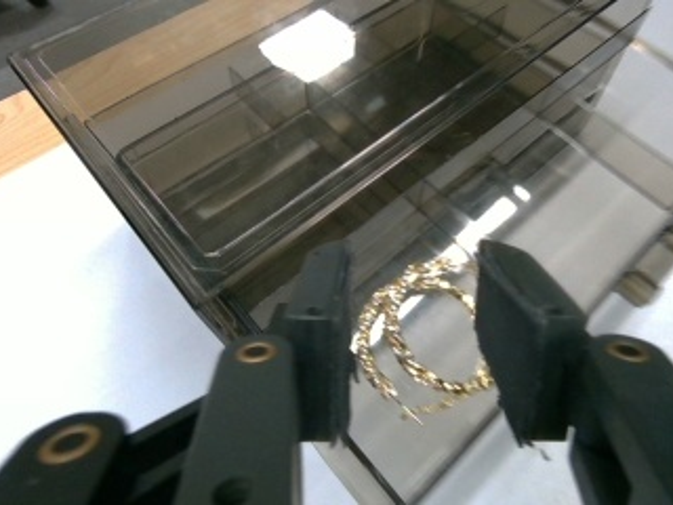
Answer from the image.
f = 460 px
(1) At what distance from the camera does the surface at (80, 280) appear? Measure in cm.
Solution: 24.2 cm.
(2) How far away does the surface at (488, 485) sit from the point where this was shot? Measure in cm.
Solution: 18.4 cm.
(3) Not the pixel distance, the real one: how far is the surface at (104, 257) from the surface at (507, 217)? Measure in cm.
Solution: 21.8 cm.
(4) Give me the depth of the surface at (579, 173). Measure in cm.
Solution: 26.0 cm.
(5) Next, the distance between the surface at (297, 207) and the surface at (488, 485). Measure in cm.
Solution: 14.2 cm.
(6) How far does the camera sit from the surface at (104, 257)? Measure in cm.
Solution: 24.8 cm.
